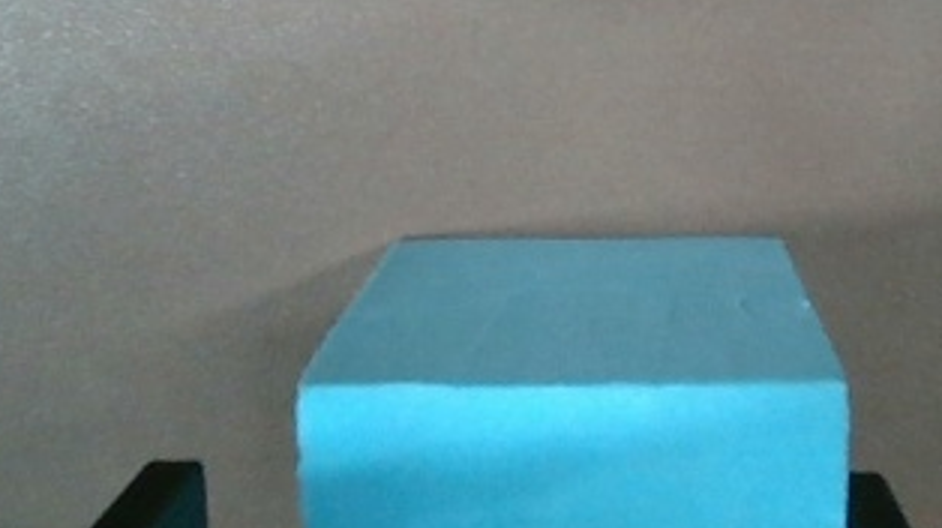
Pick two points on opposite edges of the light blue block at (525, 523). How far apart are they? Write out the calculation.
Physical span ~ 6.0 cm
Edges: (307, 523), (844, 523)
Apparent span = 844 - 307 = 537 px
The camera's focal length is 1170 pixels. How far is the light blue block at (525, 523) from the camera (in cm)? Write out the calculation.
Depth = focal length * physical span / apparent span = 1170 * 6.0 / 537 = 13.1 cm
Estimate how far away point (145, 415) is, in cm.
19.1
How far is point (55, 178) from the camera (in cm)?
18.6
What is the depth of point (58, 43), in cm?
18.2
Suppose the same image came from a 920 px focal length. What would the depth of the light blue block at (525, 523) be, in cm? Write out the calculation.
Depth = focal length * physical span / apparent span = 920 * 6.0 / 537 = 10.3 cm
